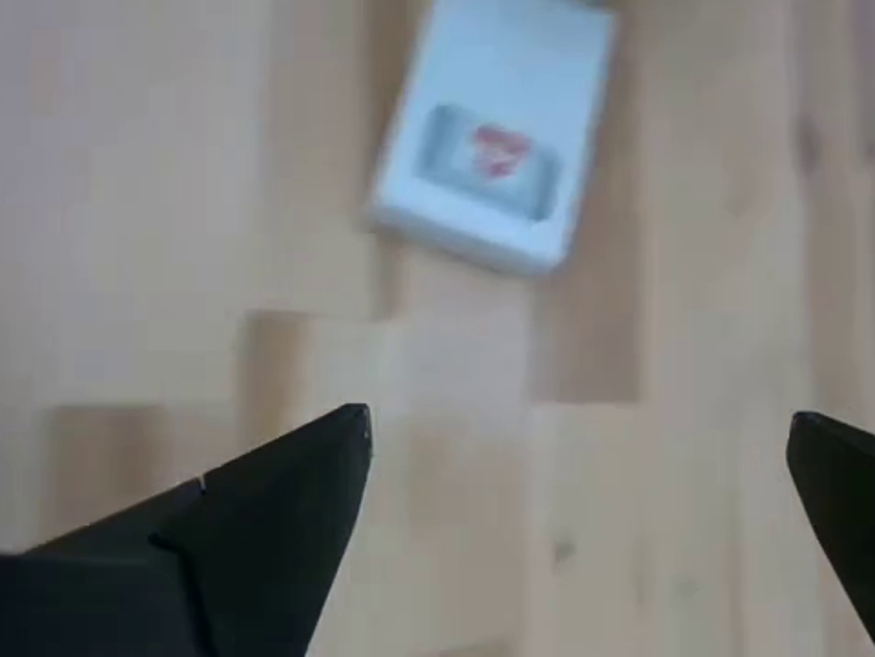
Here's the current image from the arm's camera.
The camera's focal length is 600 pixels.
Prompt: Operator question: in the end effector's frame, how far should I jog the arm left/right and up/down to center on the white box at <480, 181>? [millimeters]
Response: In the gripper frame, pointing the fingers straight at the white box at <480, 181> calls for a shift of 24 mm left and 36 mm up.

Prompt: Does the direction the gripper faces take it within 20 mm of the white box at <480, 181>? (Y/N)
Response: N

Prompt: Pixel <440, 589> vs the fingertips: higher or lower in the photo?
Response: In the photo, pixel <440, 589> appears lower than the fingertips.

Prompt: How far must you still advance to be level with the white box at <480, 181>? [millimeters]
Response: The approach depth from the fingertips to the white box at <480, 181> is about 84 mm.

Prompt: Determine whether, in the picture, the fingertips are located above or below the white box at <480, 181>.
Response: The fingertips appear below the white box at <480, 181> in the picture.

